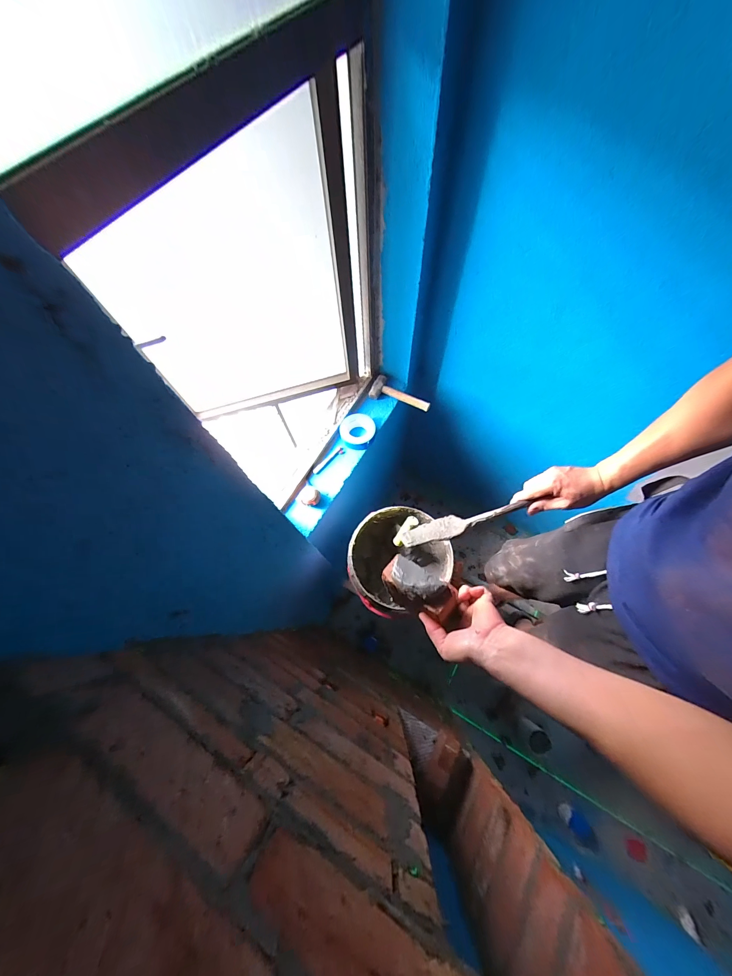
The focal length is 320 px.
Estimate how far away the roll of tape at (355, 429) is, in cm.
119.1
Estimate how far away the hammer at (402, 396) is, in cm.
126.2
